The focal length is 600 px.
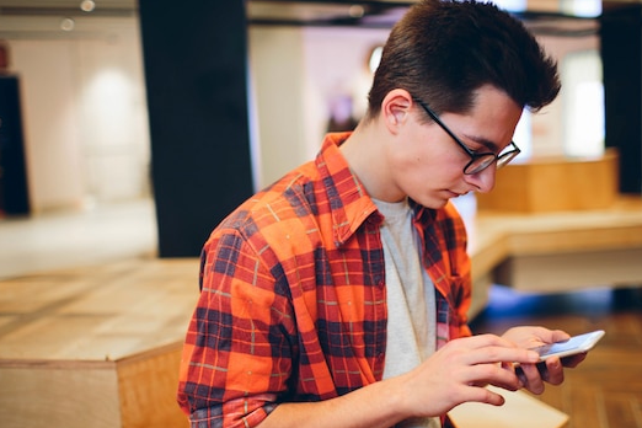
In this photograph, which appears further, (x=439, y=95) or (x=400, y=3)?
(x=400, y=3)

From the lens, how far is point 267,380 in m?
0.84

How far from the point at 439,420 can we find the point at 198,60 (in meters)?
1.82

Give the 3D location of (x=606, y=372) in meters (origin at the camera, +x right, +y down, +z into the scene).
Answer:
(1.49, 0.82, 3.12)

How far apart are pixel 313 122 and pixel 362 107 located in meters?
1.10

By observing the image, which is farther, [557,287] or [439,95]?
[557,287]

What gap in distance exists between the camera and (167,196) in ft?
8.49

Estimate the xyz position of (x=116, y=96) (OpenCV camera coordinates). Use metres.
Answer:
(-3.37, -1.93, 9.96)

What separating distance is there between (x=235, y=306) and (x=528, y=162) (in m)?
3.79

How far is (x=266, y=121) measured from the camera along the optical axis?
6206 millimetres

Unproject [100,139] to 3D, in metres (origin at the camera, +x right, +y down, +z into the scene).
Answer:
(-3.58, -1.20, 9.80)

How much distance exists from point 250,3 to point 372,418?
4.96m

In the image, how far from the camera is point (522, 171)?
14.0 feet

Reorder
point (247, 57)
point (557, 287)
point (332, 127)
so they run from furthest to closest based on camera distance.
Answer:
point (332, 127), point (557, 287), point (247, 57)

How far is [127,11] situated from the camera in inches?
234

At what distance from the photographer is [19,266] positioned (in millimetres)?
4026

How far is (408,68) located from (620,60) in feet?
13.9

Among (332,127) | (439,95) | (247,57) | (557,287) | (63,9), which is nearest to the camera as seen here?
(439,95)

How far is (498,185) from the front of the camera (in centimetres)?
444

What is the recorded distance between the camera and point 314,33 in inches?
372

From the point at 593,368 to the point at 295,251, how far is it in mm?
2813

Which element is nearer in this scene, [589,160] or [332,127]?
[589,160]

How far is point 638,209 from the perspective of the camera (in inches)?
167
